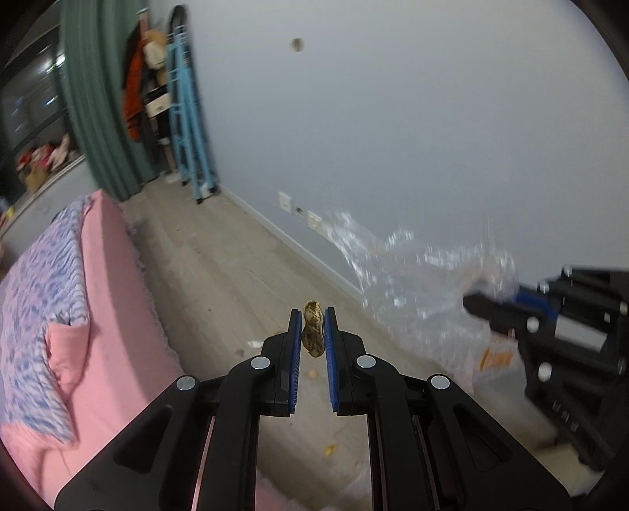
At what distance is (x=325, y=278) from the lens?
1122 mm

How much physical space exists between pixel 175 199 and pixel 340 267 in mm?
1358

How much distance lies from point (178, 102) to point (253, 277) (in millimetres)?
1235

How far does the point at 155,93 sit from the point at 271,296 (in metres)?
1.731

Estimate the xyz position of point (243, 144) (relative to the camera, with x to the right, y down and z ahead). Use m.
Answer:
(-0.345, -0.560, 1.093)

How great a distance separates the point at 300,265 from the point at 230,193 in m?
0.769

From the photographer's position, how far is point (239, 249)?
124.6cm

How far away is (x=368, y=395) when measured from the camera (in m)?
0.069

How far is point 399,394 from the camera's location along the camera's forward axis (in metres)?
0.063

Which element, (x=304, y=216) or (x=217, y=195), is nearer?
(x=304, y=216)

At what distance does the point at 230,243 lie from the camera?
1.270 m

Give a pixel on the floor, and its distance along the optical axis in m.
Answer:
(220, 275), 1.130 m

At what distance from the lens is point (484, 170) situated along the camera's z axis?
41.7cm

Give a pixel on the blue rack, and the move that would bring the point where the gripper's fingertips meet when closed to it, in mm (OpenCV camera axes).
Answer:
(189, 118), offset (-786, -913, 1091)

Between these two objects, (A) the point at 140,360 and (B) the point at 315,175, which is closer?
(A) the point at 140,360

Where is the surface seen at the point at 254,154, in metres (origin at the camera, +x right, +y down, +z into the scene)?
(-0.281, -0.491, 1.081)

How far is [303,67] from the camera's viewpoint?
0.588m

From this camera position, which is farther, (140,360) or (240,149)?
(240,149)

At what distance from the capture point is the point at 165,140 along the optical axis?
1.556 metres
